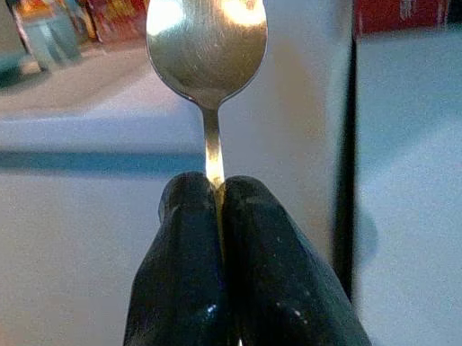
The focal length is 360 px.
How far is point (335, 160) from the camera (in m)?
0.23
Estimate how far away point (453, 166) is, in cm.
23.8
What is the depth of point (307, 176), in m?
0.23
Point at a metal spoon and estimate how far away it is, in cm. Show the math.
Pixel: (206, 23)
Edges: (155, 70), (258, 70)
Apparent size = 258 - 155 = 103 px
True size: about 3.4 cm
Distance from the camera = focal length * true size / apparent size = 360 * 3.4 / 103 = 11.9 cm
